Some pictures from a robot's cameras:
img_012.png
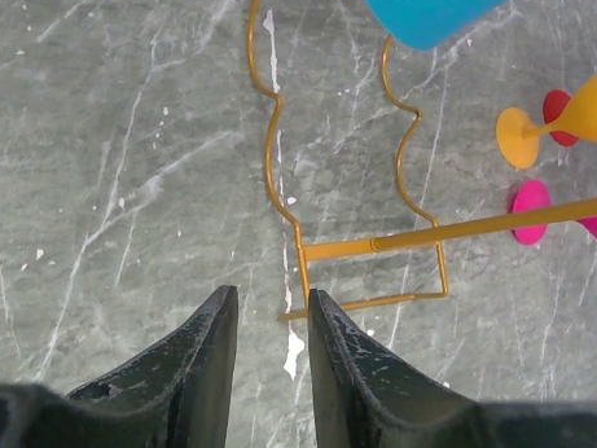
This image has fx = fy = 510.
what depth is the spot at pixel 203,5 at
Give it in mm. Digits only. 428
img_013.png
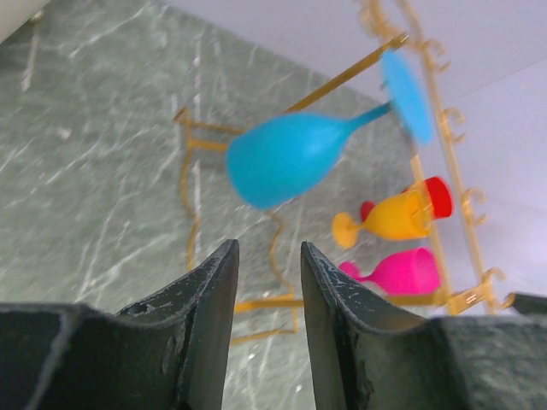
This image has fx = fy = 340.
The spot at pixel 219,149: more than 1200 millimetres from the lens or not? No.
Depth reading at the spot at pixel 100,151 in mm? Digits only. 435
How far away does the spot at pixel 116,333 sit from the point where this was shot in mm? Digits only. 41
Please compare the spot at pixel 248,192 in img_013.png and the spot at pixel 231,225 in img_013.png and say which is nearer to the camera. spot at pixel 248,192 in img_013.png
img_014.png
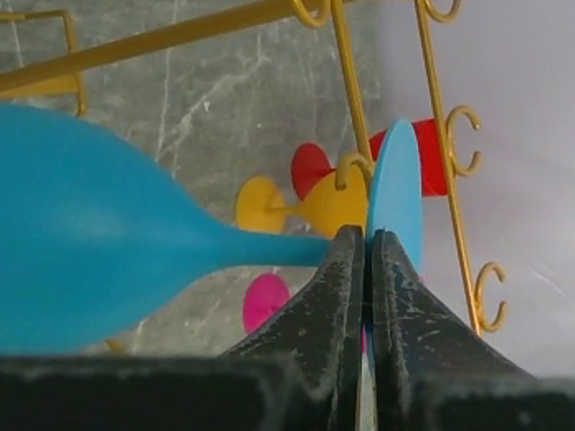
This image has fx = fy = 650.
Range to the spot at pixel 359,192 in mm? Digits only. 575
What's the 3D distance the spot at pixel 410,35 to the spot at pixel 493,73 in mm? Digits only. 139
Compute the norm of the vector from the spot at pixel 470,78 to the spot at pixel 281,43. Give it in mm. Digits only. 285
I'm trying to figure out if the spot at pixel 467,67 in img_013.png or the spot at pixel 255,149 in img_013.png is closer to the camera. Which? spot at pixel 255,149 in img_013.png
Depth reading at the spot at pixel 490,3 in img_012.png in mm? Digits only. 256
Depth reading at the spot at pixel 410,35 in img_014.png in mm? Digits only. 900
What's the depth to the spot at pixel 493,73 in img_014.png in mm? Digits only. 833
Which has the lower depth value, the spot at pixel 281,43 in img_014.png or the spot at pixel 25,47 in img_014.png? spot at pixel 25,47 in img_014.png
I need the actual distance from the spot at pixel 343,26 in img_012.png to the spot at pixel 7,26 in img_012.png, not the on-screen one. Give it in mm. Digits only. 298
